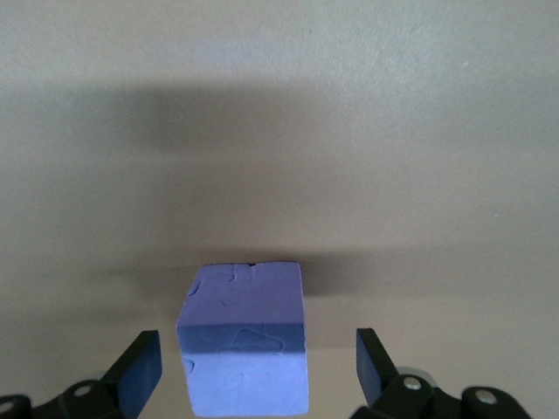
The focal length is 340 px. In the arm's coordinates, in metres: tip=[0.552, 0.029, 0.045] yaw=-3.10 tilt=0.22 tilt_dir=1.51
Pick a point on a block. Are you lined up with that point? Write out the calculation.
Block: pixel (245, 349)
Spot straight below the gripper: (259, 333)
Error right in the picture ~ -0.005 m
Error up in the picture ~ 0.009 m, ignoring height (the point only appears below the landing spot because of the viewpoint)
Picture right, in the arm's axes = (cos(yaw), sin(yaw)) = (cos(-3.10), sin(-3.10)) = (-0.999, -0.042)
Picture up, in the arm's axes = (-sin(yaw), cos(yaw)) = (0.042, -0.999)
Move = error right * picture right + error up * picture up = -0.005 * (-0.999, -0.042) + 0.009 * (0.042, -0.999) = (0.005, -0.009) m
Goal = tip + move = (0.552, 0.029) + (0.005, -0.009) = (0.557, 0.020) m
Length of the move = sqrt(0.005**2 + (-0.009)**2) = 0.010 m
Lined up (within 0.02 m)? 0.010 < 0.02, so yes
